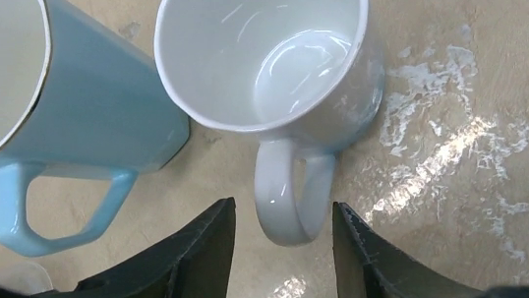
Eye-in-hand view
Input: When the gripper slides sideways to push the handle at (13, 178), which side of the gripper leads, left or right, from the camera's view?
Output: left
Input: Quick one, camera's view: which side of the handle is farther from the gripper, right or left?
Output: left
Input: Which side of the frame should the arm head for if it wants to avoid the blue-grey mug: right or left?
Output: right
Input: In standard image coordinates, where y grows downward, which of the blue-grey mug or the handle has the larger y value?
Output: the handle
